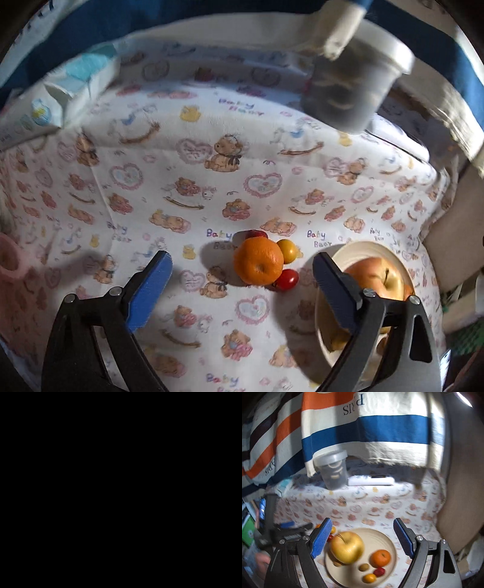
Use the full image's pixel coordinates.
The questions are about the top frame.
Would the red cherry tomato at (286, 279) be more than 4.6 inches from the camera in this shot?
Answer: yes
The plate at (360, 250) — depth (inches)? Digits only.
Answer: 8.4
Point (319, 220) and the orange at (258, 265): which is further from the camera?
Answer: point (319, 220)
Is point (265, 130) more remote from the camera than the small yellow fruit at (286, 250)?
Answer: no
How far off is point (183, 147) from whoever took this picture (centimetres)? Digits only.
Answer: 13.6
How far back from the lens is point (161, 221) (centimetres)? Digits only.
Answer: 20.0
